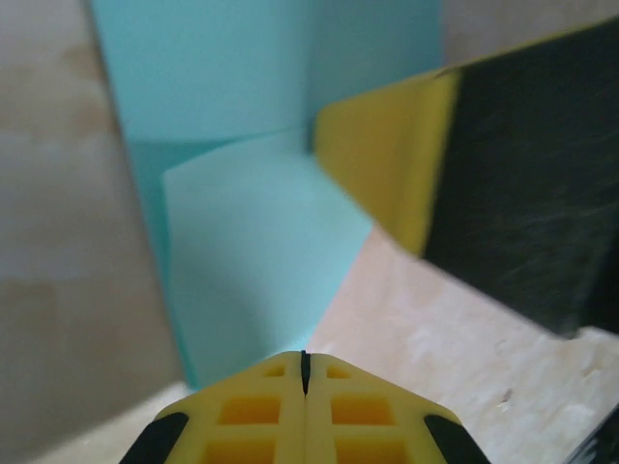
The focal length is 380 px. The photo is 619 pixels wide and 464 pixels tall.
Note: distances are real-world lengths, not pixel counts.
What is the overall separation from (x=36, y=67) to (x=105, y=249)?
1.44 inches

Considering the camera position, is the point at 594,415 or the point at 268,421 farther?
the point at 594,415

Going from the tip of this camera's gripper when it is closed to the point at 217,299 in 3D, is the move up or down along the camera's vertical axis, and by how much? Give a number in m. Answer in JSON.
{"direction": "up", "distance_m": 0.018}

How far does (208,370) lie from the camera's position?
0.332 ft

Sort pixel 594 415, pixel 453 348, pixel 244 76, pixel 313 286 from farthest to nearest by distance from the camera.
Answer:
pixel 594 415, pixel 453 348, pixel 313 286, pixel 244 76

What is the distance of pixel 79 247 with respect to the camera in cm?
7.9

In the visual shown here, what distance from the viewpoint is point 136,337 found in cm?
8.9

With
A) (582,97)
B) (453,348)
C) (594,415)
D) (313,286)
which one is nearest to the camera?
(582,97)

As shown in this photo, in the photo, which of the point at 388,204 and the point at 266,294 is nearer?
the point at 388,204

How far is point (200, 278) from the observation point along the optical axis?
94 millimetres

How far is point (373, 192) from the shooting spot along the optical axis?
0.081 m

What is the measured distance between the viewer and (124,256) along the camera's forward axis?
8.4 cm

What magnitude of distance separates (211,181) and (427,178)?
1.93 inches

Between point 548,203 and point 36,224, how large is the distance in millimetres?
95

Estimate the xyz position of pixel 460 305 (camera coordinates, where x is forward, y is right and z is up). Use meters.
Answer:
(0.155, 0.064, -0.029)

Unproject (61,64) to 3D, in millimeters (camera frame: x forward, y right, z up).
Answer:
(70, -45, 32)

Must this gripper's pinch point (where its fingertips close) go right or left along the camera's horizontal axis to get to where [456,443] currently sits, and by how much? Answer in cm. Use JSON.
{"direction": "right", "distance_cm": 2.2}

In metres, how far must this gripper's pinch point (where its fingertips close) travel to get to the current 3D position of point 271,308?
0.021

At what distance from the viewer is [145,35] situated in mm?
76

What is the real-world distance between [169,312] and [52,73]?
55 mm

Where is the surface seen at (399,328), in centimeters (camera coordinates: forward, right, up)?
(13.8, 3.5, -3.4)

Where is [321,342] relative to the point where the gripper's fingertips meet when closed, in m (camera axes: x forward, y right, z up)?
(0.026, 0.005, 0.000)

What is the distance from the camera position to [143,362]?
91 mm

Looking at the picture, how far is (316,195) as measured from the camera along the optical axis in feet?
0.348

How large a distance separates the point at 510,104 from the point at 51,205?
0.280ft

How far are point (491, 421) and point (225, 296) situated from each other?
0.171 meters
